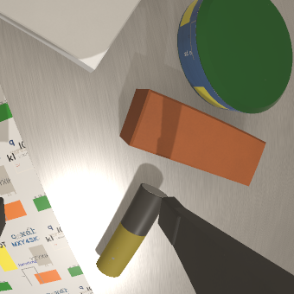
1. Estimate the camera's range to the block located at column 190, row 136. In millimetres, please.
Around 143 millimetres.
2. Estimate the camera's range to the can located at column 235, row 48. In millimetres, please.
Around 134 millimetres.
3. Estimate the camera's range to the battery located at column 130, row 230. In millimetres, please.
Around 158 millimetres.
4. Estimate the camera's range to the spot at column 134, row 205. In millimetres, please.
Around 160 millimetres.
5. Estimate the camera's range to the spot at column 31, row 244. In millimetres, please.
Around 160 millimetres.
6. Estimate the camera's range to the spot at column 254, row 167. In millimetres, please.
Around 164 millimetres.
